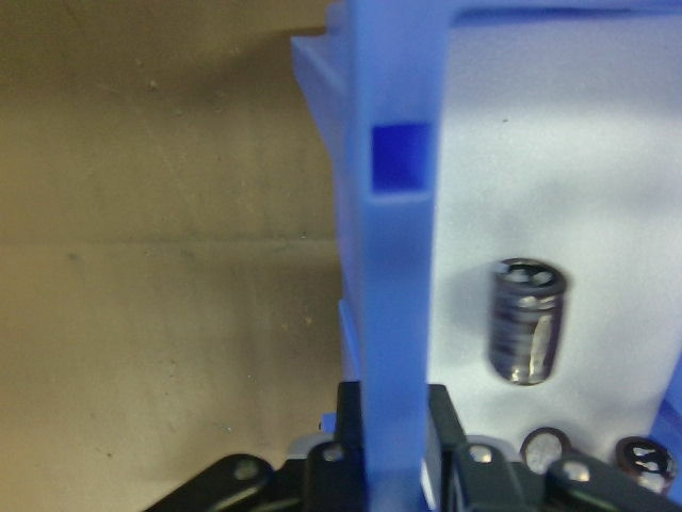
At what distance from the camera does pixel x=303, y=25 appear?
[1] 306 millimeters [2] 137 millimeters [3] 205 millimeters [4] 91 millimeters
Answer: 3
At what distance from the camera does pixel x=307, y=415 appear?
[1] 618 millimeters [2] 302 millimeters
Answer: 2
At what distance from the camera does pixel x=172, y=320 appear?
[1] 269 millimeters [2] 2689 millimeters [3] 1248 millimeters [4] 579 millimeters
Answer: 1
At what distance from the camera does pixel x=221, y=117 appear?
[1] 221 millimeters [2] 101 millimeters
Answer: 1
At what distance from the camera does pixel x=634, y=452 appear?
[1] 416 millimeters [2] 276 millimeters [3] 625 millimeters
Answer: 2
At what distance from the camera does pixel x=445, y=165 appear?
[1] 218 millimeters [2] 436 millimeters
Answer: 1
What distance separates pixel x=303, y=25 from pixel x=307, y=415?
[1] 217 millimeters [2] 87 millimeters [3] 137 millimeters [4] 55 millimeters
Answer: 1
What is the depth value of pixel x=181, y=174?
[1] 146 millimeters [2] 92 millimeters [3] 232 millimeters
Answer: 3
